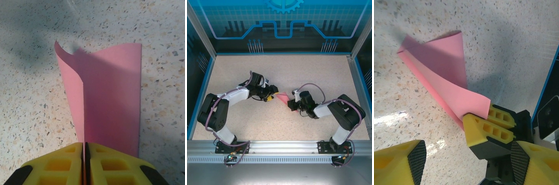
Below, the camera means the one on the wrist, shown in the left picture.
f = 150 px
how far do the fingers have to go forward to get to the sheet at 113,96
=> 4.2 centimetres
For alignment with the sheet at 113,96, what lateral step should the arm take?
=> 2.4 centimetres right
